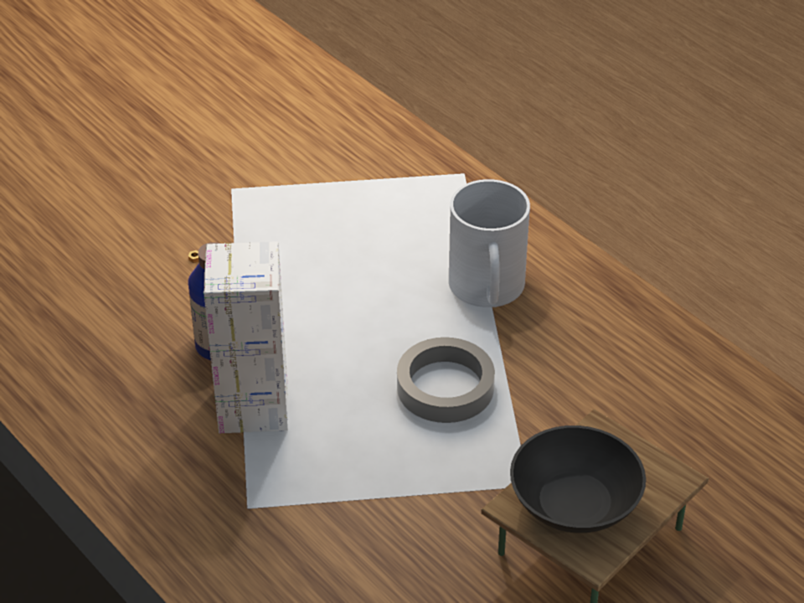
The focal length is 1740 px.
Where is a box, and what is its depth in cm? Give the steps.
Location: (246, 336)
Edges: (208, 339), (284, 334)
Span in pixels = √((284 − 208)² + (339 − 334)²) = 76 px
Actual span ≈ 7.3 cm
Depth = focal length × actual span ÷ span in pixels = 1740 × 7.3 ÷ 76 = 167.1 cm
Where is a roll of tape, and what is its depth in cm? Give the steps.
Location: (440, 404)
Edges: (397, 379), (493, 379)
Span in pixels = 493 − 397 = 96 px
Actual span ≈ 10.0 cm
Depth = focal length × actual span ÷ span in pixels = 1740 × 10.0 ÷ 96 = 181.2 cm
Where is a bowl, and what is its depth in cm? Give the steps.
Location: (577, 478)
Edges: (511, 479), (646, 479)
Span in pixels = 646 − 511 = 135 px
Actual span ≈ 12.3 cm
Depth = focal length × actual span ÷ span in pixels = 1740 × 12.3 ÷ 135 = 158.5 cm
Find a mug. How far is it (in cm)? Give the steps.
Location: (488, 252)
Edges: (487, 307), (490, 179)
Span in pixels = √((490 − 487)² + (307 − 179)²) = 128 px
Actual span ≈ 13.9 cm
Depth = focal length × actual span ÷ span in pixels = 1740 × 13.9 ÷ 128 = 189.0 cm
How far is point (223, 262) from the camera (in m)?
1.671
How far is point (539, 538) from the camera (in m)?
1.584
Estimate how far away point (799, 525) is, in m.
1.685
